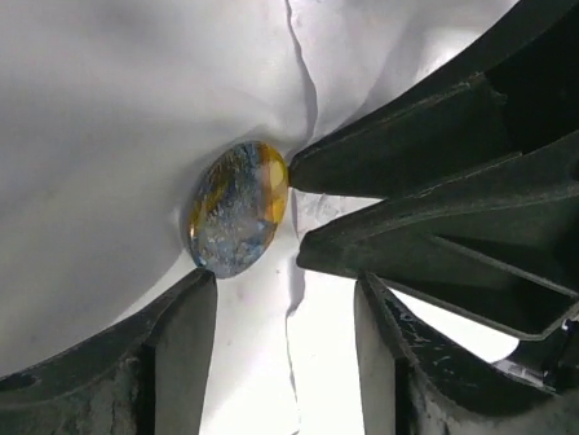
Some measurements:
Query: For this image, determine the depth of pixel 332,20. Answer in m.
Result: Pixel 332,20 lies at roughly 0.176 metres from the camera.
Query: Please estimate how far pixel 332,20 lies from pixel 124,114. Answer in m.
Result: Measured in 3D, the distance from pixel 332,20 to pixel 124,114 is 0.082 metres.
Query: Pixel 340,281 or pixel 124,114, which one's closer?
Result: Of the two, pixel 124,114 and pixel 340,281, the one nearest the camera is pixel 124,114.
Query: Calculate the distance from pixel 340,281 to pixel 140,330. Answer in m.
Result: The estimated distance from pixel 140,330 to pixel 340,281 is 0.155 metres.
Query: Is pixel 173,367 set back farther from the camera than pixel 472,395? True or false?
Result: True.
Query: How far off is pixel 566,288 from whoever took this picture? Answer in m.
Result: The camera depth at pixel 566,288 is 0.157 metres.
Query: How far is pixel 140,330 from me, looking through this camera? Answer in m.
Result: From where the picture was taken, pixel 140,330 is about 0.100 metres away.
